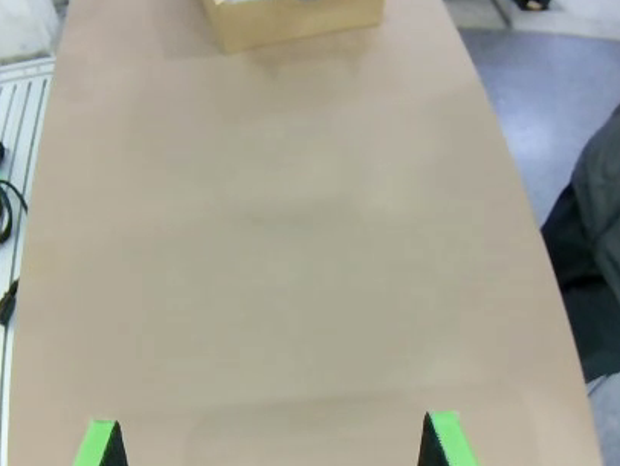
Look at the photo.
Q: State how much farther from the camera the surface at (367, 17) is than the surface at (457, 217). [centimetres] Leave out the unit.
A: 14.8
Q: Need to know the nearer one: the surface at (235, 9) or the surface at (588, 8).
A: surface at (235, 9)
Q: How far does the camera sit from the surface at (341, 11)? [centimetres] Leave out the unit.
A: 74.5
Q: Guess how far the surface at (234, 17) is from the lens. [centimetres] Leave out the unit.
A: 70.0
